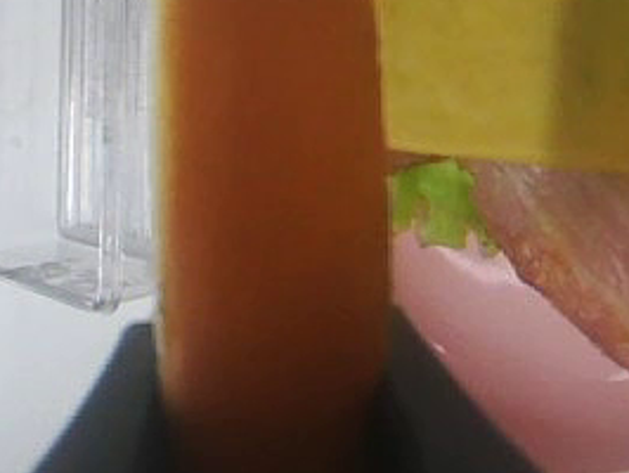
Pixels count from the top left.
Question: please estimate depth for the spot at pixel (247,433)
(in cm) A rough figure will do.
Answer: 9 centimeters

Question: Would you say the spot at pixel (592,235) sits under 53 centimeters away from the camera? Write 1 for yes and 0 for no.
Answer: 1

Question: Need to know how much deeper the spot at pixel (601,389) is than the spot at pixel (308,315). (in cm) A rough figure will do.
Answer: 21 centimeters

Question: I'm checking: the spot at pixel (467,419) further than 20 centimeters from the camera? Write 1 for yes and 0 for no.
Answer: 0

